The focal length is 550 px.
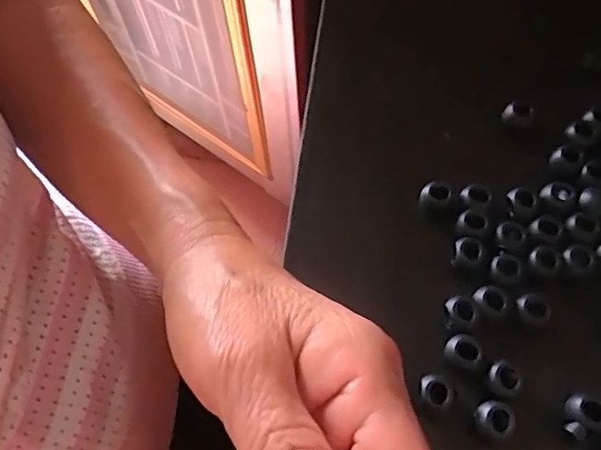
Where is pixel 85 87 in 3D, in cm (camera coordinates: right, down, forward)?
(-10.2, -6.5, 25.9)

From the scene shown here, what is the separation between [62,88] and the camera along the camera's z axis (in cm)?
26.7

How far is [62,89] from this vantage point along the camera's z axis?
26.7cm

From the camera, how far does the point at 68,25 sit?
0.913 feet

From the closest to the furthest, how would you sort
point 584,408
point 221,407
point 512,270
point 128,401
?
point 221,407
point 584,408
point 512,270
point 128,401

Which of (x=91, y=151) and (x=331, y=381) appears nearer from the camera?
(x=331, y=381)

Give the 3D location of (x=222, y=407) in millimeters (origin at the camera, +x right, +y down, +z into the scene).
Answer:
(-22, 50, 151)

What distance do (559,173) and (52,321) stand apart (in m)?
0.262

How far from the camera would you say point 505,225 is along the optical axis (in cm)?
24.0

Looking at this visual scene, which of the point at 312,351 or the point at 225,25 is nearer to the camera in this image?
the point at 312,351

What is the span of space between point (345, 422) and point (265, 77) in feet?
1.975

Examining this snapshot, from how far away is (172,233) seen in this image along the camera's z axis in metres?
0.206

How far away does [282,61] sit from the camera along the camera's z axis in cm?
65.3

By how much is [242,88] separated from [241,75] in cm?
2.8

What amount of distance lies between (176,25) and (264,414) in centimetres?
72.1

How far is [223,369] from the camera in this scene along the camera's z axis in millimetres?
153

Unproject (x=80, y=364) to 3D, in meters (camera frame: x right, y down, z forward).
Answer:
(-0.114, 0.072, 0.283)

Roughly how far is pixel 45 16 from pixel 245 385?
0.736 feet

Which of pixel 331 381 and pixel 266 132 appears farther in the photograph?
pixel 266 132

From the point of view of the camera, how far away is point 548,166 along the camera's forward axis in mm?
261

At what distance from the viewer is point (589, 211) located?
0.800 feet

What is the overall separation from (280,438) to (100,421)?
17.8 cm

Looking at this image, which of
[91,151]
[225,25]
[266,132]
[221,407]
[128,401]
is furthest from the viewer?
[266,132]
